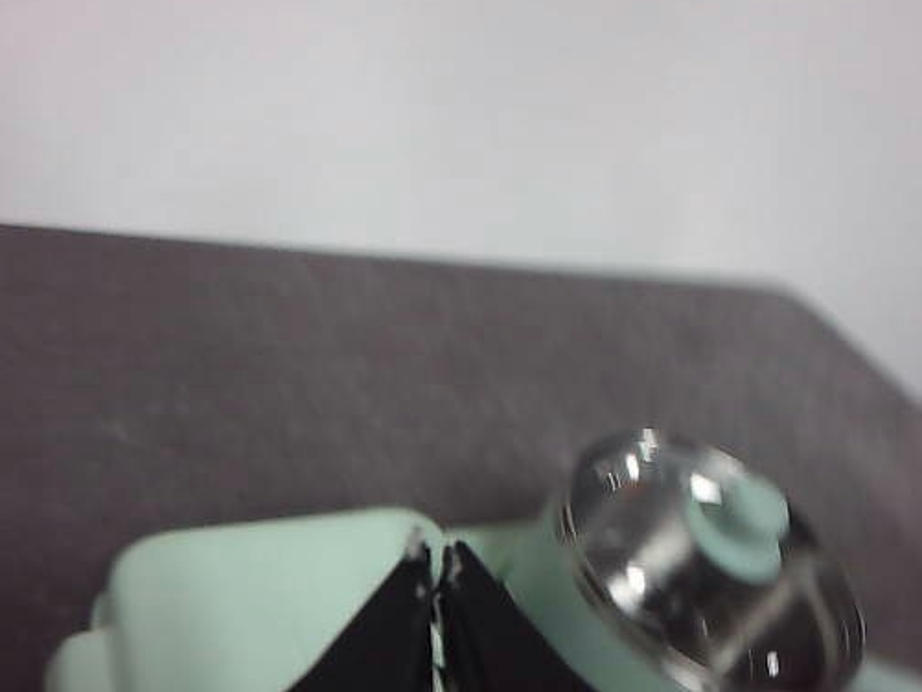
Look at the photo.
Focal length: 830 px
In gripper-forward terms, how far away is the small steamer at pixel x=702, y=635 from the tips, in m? 0.276
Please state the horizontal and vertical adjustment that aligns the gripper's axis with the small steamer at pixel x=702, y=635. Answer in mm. right 144 and down 227
